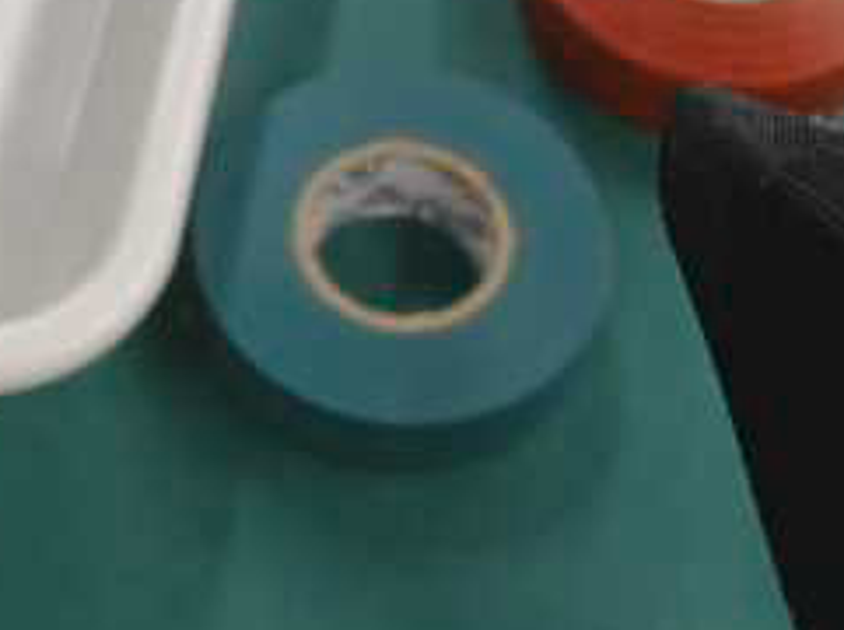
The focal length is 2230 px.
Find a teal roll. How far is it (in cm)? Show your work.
Position in the image: (443, 155)
Opposite edges: (194, 264), (611, 264)
Size in pixels = 611 − 194 = 417 px
Physical size ≈ 6.9 cm
Distance = focal length × physical size / size in pixels = 2230 × 6.9 / 417 = 36.9 cm
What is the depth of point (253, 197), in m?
0.373
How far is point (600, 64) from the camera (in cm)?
40.0
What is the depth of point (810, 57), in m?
0.395
